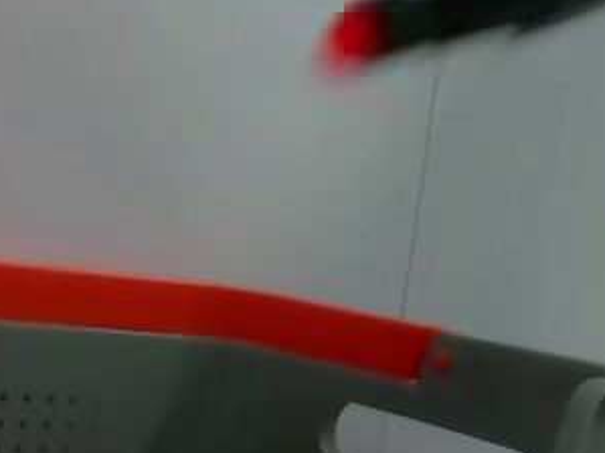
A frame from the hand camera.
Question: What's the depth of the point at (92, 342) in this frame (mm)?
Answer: Approx. 524mm.

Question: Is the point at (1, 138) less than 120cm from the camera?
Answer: Yep.

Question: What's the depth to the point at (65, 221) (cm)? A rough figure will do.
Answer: Approx. 53cm.

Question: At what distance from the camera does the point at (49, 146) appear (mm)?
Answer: Approx. 523mm.

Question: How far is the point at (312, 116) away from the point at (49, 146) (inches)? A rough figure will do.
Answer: Approx. 6in.

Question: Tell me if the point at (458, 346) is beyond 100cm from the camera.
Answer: Nope.

